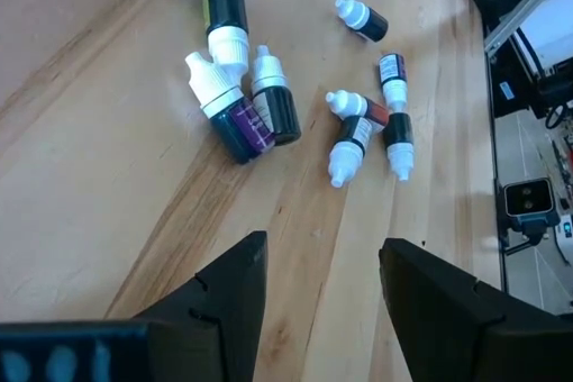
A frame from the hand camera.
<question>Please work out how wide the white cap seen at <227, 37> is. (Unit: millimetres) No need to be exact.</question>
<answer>12</answer>
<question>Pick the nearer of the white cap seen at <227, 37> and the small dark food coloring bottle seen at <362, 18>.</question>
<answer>white cap</answer>
